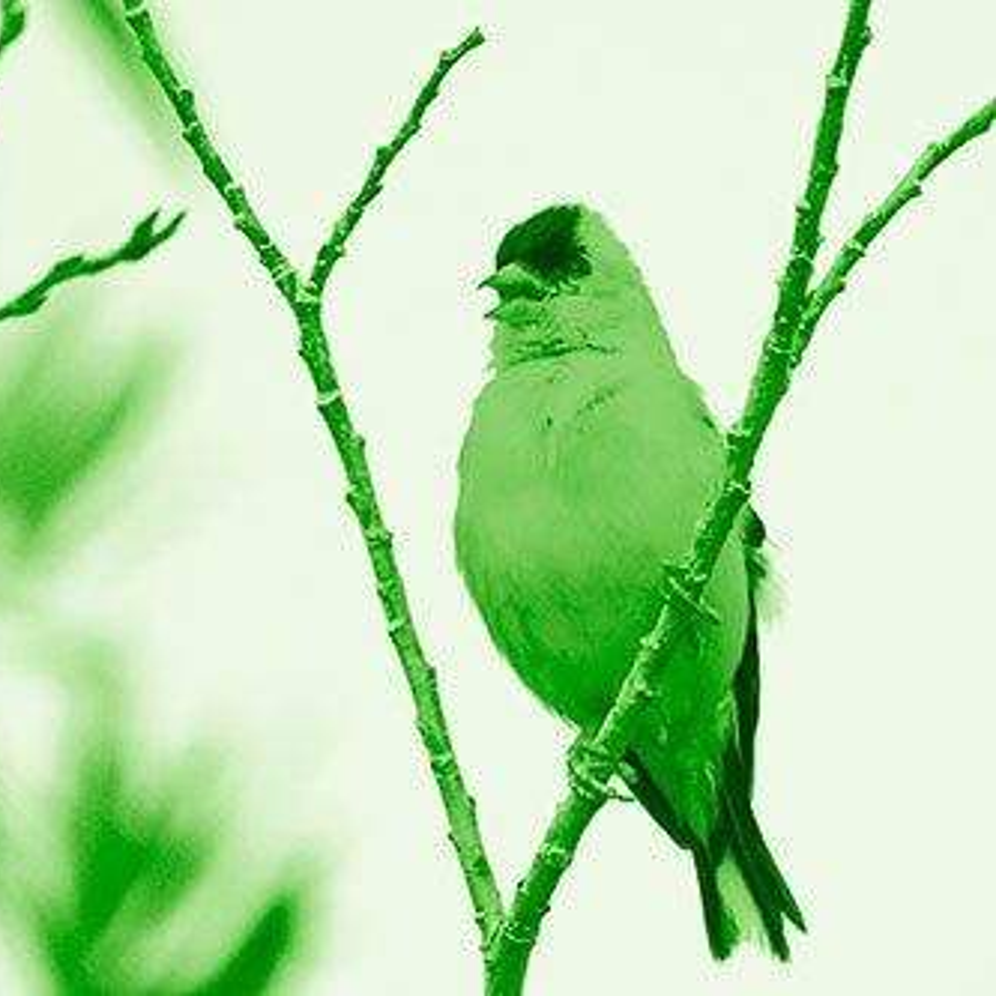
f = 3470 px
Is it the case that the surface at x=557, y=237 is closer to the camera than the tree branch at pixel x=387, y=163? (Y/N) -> N.
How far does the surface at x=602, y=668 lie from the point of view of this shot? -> 69.1 cm.
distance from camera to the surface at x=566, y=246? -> 75.1 cm.
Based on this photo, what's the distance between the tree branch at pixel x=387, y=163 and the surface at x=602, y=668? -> 20.4 cm.
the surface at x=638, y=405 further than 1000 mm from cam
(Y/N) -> N.
